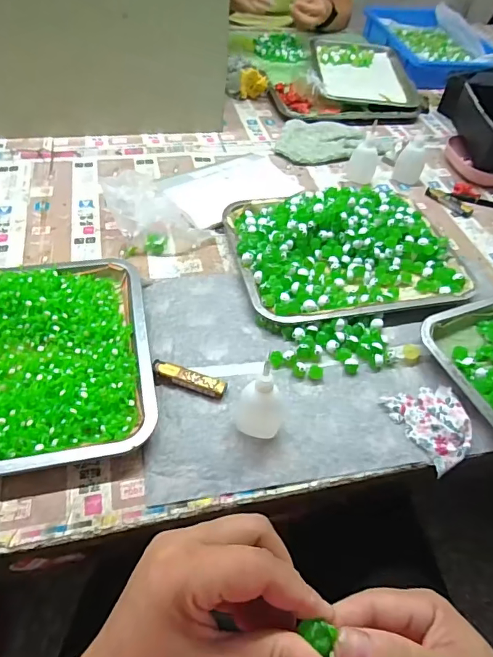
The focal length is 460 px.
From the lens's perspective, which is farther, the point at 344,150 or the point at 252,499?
the point at 344,150

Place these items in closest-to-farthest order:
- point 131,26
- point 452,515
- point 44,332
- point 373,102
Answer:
point 44,332 < point 131,26 < point 373,102 < point 452,515

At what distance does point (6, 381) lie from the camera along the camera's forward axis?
44.8cm

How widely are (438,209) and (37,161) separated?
634 mm

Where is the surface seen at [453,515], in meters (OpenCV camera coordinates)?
(0.496, 0.448, 1.104)

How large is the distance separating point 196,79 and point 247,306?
46.5 cm

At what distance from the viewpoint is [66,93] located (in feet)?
2.669

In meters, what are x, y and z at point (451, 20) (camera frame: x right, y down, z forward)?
(0.511, -0.767, 1.149)

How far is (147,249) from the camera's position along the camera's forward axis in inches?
23.86

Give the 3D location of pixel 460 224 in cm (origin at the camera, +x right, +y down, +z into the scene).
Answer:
(33.1, -16.1, 71.2)

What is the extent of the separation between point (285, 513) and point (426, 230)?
427 millimetres

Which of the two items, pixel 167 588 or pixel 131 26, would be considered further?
pixel 131 26

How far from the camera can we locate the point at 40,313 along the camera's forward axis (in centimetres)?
49.5

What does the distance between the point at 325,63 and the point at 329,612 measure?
1.072m

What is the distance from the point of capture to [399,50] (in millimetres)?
1039

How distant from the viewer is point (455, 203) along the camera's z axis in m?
0.724

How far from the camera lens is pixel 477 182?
0.782m

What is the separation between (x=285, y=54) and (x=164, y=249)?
28.07 inches

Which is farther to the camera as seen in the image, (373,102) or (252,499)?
(373,102)

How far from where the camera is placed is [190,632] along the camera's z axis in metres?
0.196

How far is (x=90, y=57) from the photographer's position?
779 millimetres

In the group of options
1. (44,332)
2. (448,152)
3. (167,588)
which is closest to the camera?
(167,588)

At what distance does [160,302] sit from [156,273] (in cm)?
5.2
